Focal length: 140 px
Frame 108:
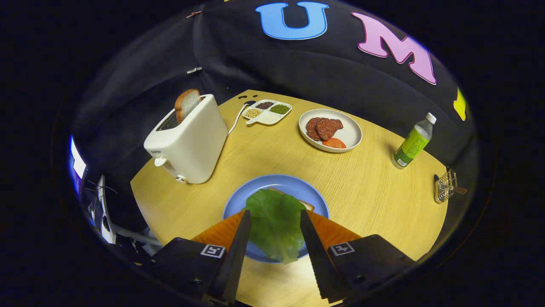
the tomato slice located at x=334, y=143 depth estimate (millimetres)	367
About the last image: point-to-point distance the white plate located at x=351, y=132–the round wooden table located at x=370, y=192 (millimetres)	227
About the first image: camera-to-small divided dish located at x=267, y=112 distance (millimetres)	477
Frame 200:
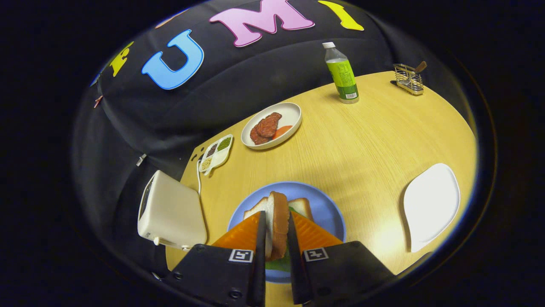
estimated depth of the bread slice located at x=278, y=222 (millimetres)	109
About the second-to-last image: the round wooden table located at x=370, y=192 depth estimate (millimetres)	273
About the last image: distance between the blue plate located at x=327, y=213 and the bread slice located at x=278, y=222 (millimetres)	111
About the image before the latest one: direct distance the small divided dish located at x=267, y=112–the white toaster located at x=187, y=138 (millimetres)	323
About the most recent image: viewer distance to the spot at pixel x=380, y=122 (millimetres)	250
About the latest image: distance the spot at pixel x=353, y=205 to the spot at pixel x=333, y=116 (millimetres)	262
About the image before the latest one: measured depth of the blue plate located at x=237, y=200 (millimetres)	265
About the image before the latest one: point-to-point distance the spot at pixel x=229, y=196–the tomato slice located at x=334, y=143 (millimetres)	315
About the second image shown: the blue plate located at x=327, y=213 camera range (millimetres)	183
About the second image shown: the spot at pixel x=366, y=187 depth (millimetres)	191
